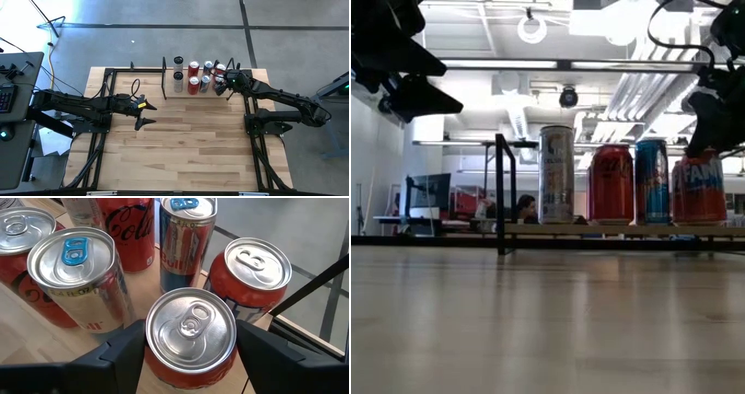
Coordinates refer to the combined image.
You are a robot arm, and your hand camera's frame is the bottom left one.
My fingers need to get to the orange can seen at (190, 333). Left or right, up or down, forward or back, by how much each?
0.3cm to the left, then 0.0cm down, then 0.8cm back
